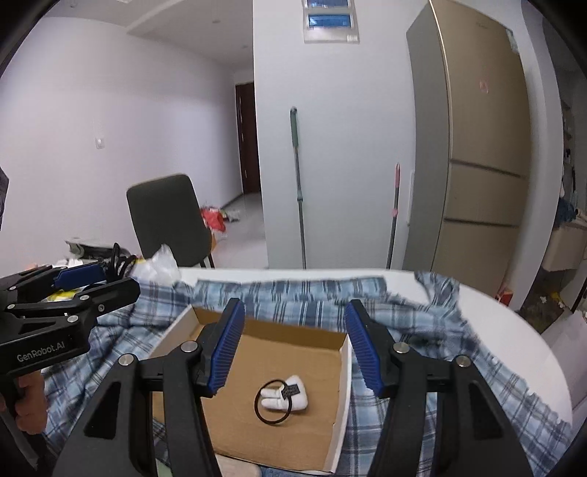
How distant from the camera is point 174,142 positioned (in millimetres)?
2120

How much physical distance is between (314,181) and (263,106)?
0.562 metres

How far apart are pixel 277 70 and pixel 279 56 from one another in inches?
3.98

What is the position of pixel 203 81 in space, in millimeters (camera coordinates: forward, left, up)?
(2390, 1256, 2314)

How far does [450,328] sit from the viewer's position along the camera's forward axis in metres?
0.228

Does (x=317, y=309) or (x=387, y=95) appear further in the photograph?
(x=387, y=95)

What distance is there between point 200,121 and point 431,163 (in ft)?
9.323

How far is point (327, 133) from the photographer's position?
117.0 cm

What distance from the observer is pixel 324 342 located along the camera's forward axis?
283mm

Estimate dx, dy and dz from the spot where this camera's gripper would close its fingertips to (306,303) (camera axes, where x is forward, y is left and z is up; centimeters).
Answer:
(23.3, -2.1, -6.0)

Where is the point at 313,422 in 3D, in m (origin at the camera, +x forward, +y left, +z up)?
(0.191, -0.023, -0.195)

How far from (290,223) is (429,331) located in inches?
49.06

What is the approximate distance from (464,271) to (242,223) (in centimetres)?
258.3

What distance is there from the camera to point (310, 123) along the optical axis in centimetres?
115.9

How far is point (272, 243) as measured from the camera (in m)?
1.532

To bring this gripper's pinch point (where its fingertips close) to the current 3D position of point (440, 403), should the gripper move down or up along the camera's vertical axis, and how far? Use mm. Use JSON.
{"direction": "down", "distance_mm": 23}

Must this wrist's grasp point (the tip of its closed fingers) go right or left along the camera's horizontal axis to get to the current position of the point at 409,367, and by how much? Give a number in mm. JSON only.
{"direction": "right", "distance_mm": 40}

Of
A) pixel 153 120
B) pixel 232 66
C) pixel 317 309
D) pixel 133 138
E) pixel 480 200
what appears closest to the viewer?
pixel 317 309

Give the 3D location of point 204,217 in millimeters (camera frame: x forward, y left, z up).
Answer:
(2398, 996, 317)

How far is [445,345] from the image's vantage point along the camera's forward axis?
214 mm

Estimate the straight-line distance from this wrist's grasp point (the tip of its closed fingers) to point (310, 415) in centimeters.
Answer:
17.1

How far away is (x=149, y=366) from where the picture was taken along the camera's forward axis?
6.5cm

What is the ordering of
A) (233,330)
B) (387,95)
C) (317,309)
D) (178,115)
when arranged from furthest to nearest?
(178,115)
(387,95)
(317,309)
(233,330)

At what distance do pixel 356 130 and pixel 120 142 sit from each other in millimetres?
1866

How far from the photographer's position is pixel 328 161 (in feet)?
4.057

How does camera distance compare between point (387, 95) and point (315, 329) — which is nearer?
point (315, 329)

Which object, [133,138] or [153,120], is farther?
[153,120]
